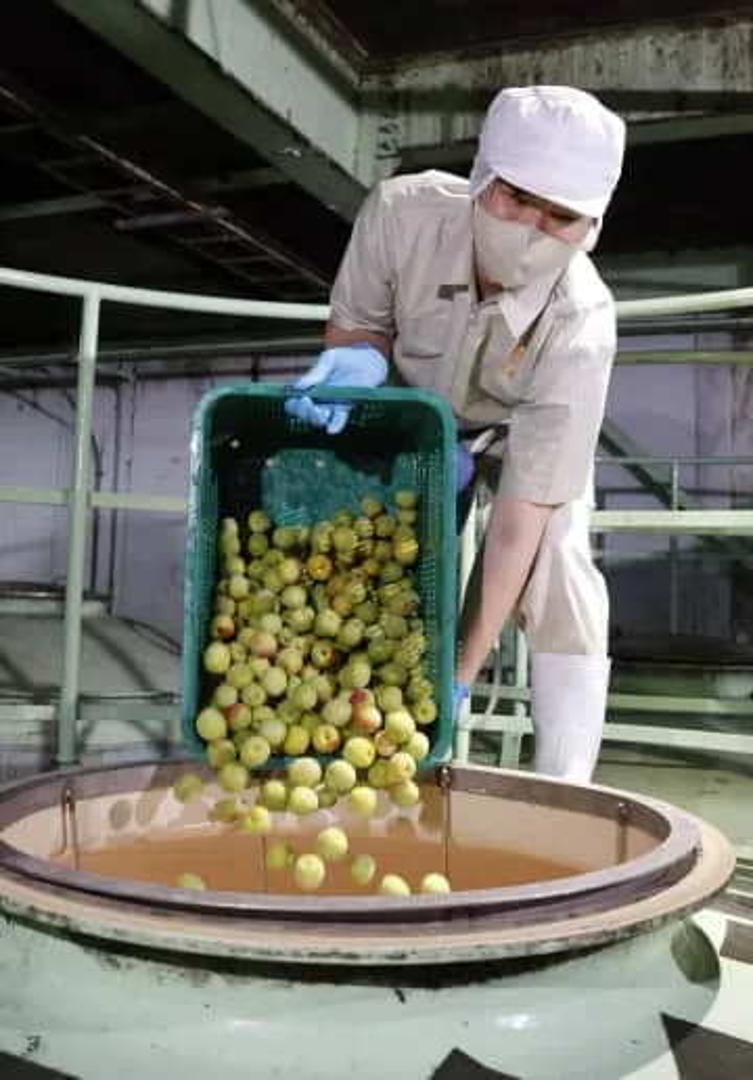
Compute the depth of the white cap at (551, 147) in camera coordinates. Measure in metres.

2.41 metres

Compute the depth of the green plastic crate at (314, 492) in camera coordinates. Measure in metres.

2.72 metres

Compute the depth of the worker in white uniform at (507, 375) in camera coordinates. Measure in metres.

2.70 metres

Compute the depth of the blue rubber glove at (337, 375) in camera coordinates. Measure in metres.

2.66 metres

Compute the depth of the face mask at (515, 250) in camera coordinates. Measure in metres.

2.53 metres

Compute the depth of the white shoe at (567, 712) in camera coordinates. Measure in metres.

2.77 metres

